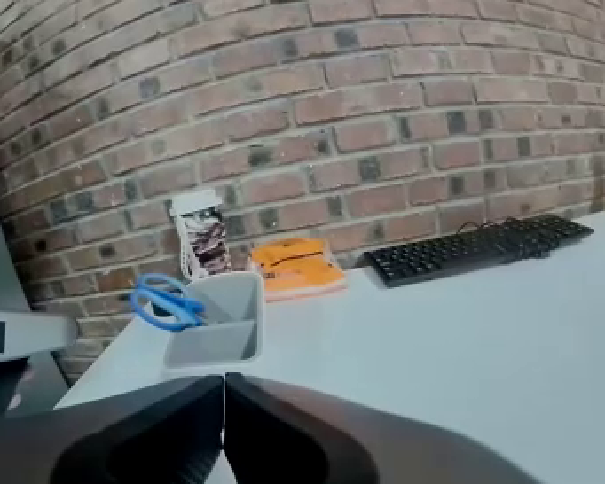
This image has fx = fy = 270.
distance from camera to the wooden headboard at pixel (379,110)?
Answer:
I can't find the wooden headboard in this picture.
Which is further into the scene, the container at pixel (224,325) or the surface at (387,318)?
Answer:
That's the surface at (387,318).
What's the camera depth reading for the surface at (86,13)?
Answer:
It's 32.3 centimetres away.
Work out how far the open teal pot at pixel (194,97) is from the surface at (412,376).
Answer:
I can't spot any open teal pot.
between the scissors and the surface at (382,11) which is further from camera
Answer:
The surface at (382,11) is deeper.
